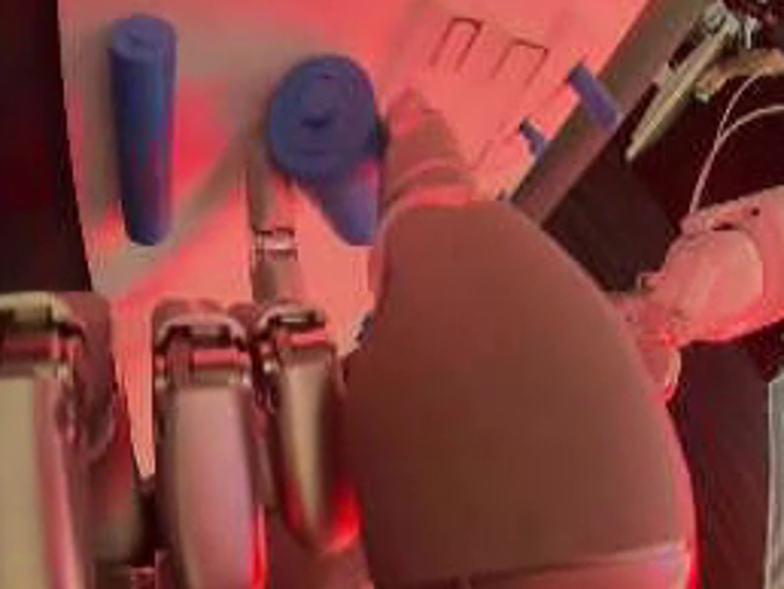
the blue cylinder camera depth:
7.8 cm
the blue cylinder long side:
4.8 cm
